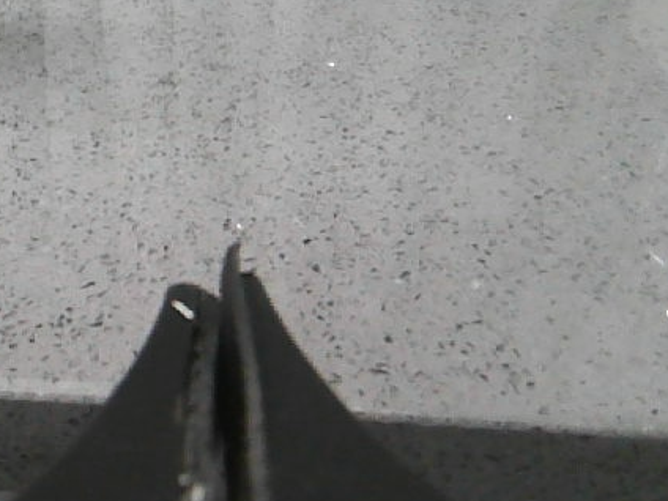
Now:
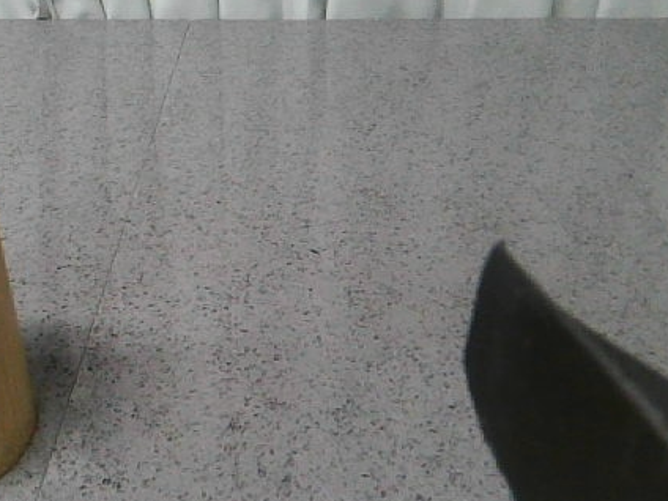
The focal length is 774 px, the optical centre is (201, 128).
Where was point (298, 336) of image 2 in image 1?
[247, 20]
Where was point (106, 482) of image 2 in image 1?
[0, 123]
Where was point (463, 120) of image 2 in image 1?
out of view
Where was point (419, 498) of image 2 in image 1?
[392, 134]
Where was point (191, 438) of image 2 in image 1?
[110, 91]
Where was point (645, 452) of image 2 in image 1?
on the gripper
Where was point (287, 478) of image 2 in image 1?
[229, 120]
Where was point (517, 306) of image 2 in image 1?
on the gripper
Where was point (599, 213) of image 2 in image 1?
out of view
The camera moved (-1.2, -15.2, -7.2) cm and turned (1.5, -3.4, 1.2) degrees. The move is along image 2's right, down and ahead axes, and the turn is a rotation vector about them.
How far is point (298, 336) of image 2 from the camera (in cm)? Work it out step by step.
Same point in image 1: (247, 20)
Lens distortion: small
Corrected for the turn = (247, 20) rotated by (-1.5, 3.4, -1.2) degrees = (291, 39)
Shift in y = 39 − 336 = -297 px
Pixels from centre = 39 − 128 = -89 px
Depth = (focal length × move down − pixels from centre × move ahead) ÷ shift = (774 × (-15.2) − (-89) × (-7.2)) ÷ (-297) = (-11764.8 − 640.8) ÷ (-297) = -12405.6 ÷ (-297) = 41.8 cm
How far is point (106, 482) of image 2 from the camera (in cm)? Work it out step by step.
Same point in image 1: (0, 123)
Lens distortion: small
Corrected for the turn = (0, 123) rotated by (-1.5, 3.4, -1.2) degrees = (48, 147)
Shift in y = 147 − 482 = -335 px
Pixels from centre = 147 − 128 = 19 px
Depth = (focal length × move down − pixels from centre × move ahead) ÷ shift = (774 × (-15.2) − 19 × (-7.2)) ÷ (-335) = (-11764.8 − (-136.8)) ÷ (-335) = -11628 ÷ (-335) = 34.7 cm
